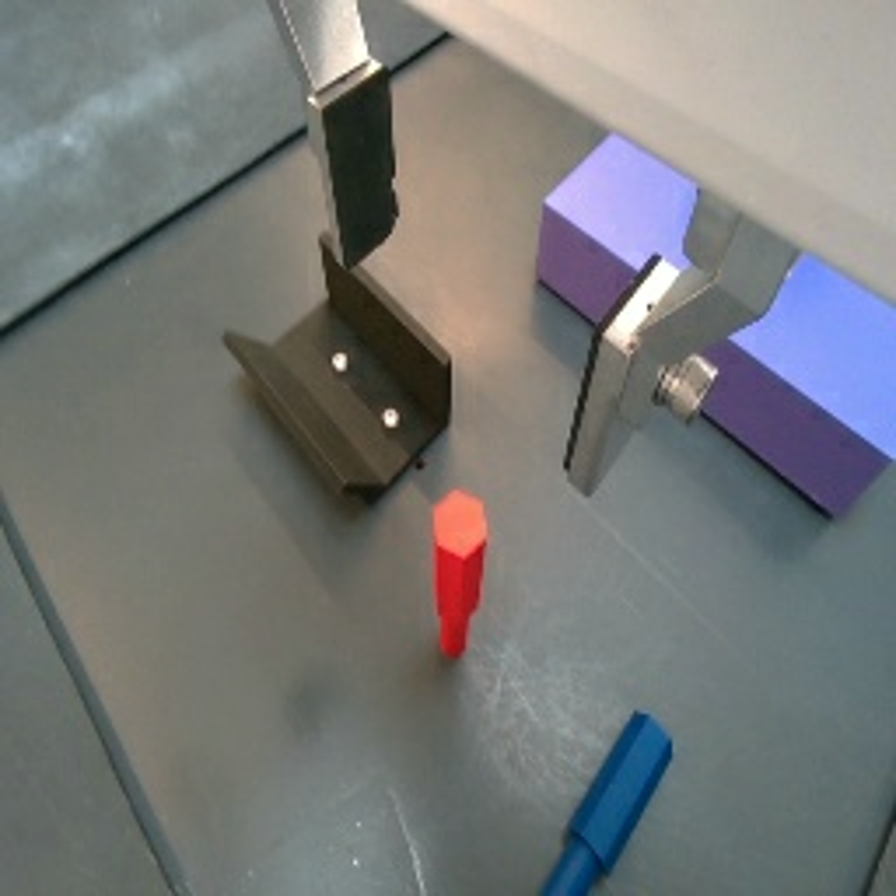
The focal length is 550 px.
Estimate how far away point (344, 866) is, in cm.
25.1
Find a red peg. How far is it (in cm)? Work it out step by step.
Location: (460, 519)
Edges: (435, 574), (481, 574)
Apparent size = 481 - 435 = 46 px
True size ≈ 1.9 cm
Depth = focal length × true size / apparent size = 550 × 1.9 / 46 = 22.7 cm
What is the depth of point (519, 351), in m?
0.385
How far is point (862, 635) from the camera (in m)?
0.298
